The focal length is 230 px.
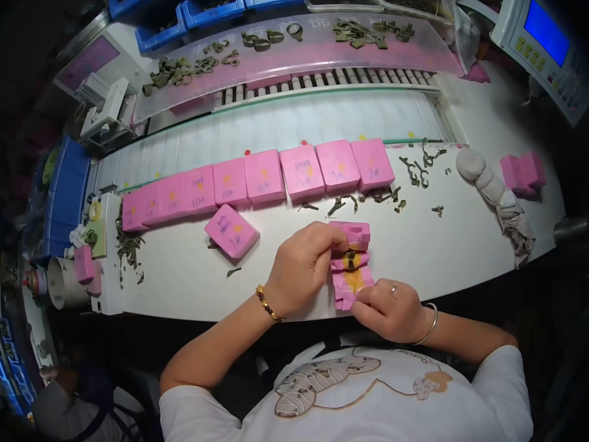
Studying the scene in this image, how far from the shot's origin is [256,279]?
333 mm

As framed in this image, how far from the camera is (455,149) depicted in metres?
0.332

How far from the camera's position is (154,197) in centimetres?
34.4

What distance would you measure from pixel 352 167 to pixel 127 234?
437 mm

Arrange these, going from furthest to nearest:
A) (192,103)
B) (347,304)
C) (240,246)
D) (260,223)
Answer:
(192,103)
(260,223)
(240,246)
(347,304)

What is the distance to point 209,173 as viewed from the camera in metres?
0.339

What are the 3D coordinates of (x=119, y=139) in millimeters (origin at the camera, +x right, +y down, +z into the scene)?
(-450, -214, 427)

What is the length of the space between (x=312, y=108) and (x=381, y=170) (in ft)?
0.546

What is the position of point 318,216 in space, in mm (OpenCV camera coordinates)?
(36, -7, 341)

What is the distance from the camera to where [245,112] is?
37.8 cm

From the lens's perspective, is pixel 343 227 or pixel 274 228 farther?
pixel 274 228

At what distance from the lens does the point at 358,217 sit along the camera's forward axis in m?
0.331

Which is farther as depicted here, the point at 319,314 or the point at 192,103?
the point at 192,103

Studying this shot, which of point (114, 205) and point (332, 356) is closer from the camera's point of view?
point (332, 356)

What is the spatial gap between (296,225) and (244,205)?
0.090 meters

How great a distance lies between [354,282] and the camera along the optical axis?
285 mm

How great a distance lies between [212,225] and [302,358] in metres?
0.305

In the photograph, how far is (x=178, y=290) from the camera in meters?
0.340

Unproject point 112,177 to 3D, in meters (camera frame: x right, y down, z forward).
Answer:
(-0.428, -0.104, 0.400)

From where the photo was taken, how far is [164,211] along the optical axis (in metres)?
0.337

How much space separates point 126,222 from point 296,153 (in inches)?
13.34

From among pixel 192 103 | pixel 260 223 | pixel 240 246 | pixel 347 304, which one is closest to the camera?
pixel 347 304

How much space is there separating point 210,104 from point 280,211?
27.8cm
